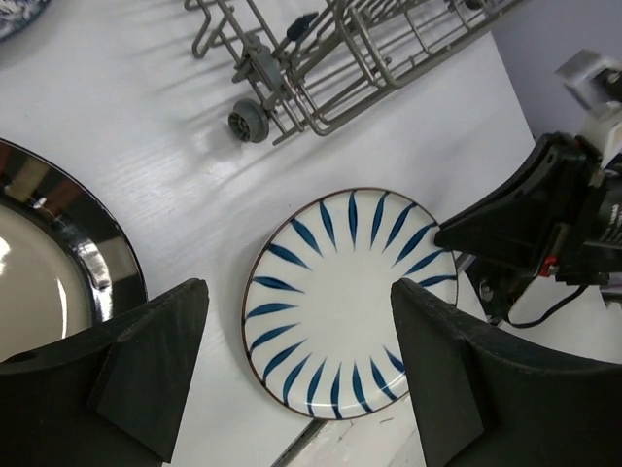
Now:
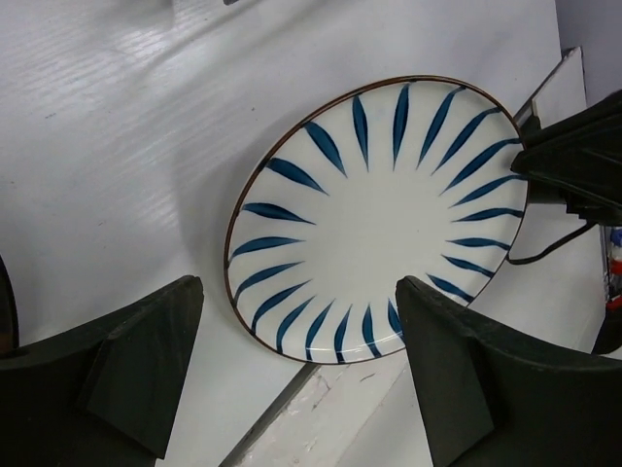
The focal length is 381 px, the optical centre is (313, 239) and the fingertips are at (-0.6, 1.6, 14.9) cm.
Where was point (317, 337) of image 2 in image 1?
[316, 392]
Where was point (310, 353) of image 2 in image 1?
[311, 408]
